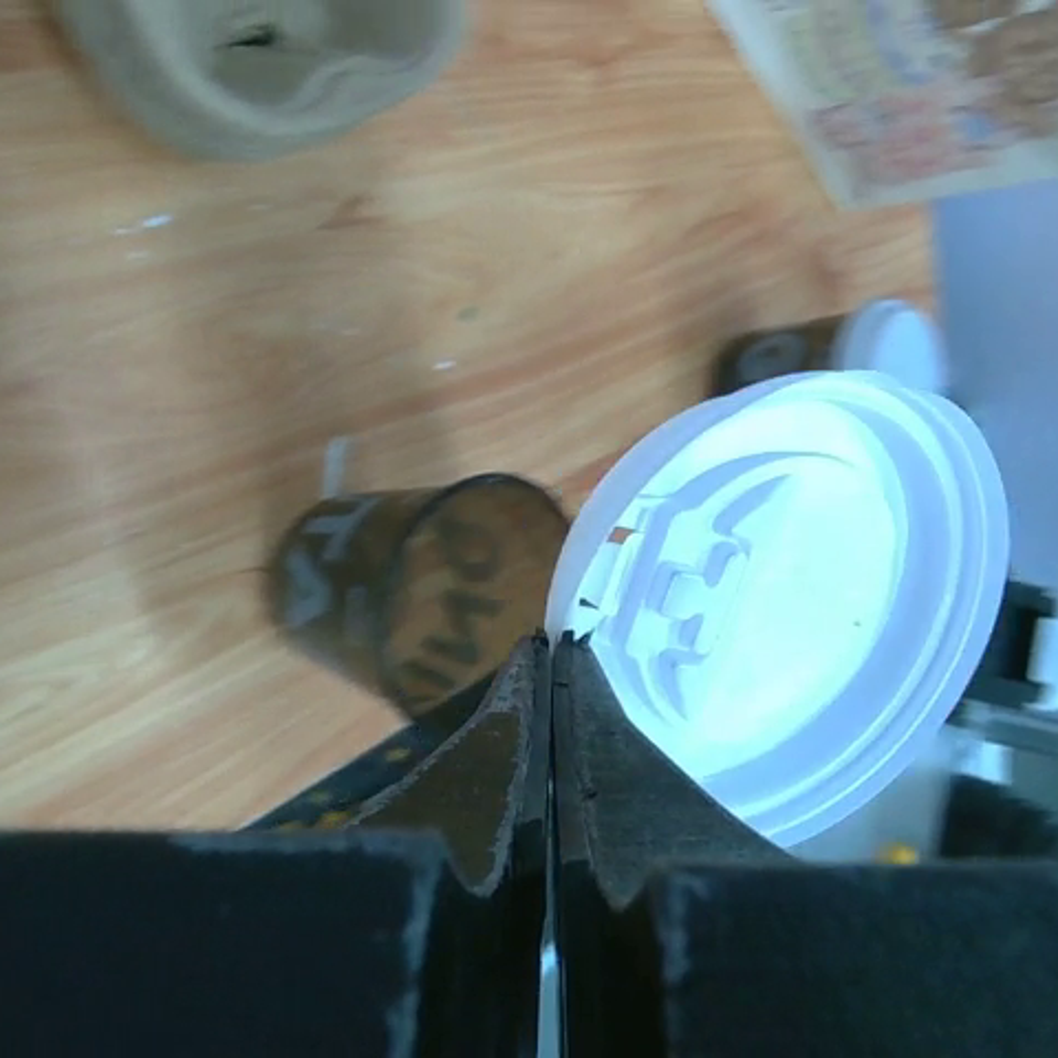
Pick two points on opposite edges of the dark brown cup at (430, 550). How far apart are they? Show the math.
True size ~ 7.5 cm
Edges: (352, 678), (476, 477)
Size in the image = sqrt((476 - 352)**2 + (678 - 477)**2) = 236 px
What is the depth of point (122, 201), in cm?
29.9
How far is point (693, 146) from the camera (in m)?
0.501
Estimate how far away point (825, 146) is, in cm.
56.5
